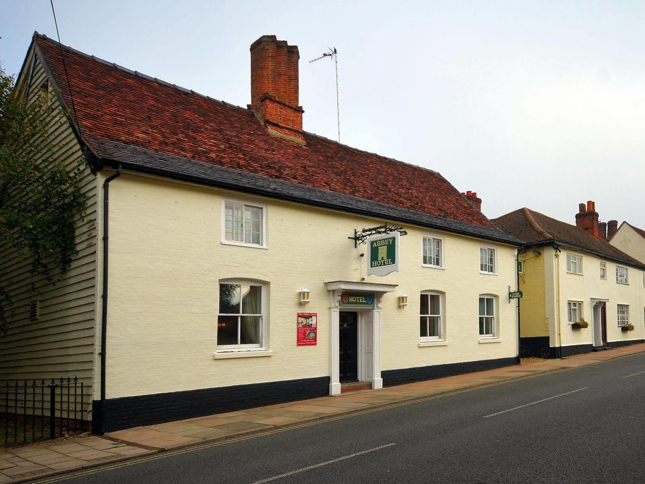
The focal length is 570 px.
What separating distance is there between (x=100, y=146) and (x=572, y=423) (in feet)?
35.5

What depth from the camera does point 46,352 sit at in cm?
1339

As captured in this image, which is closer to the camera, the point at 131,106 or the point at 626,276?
the point at 131,106

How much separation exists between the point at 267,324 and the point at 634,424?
8397 mm

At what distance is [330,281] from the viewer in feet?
52.9

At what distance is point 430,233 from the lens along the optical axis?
19762 millimetres

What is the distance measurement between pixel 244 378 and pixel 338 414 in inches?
103

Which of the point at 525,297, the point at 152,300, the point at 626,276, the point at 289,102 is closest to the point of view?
the point at 152,300

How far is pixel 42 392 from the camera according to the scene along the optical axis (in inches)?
445

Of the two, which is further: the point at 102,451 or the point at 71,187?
the point at 71,187

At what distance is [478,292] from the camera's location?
2159cm

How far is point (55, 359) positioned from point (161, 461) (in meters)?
5.50

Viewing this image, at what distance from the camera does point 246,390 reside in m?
13.8

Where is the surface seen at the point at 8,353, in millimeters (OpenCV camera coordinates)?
(-8315, 2957, 15290)

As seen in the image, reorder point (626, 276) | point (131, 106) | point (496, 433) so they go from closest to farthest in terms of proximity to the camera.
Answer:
point (496, 433) → point (131, 106) → point (626, 276)

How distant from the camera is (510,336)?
23.4 m

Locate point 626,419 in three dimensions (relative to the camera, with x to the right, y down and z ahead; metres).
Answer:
(5.43, 3.17, 10.06)

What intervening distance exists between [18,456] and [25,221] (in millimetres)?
4939

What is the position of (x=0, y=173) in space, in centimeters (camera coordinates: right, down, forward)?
(-693, -147, 1244)

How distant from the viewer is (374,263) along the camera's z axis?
647 inches

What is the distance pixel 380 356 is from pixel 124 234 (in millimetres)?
8785

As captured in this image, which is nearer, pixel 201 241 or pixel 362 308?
pixel 201 241

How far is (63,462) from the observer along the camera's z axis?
9056 millimetres
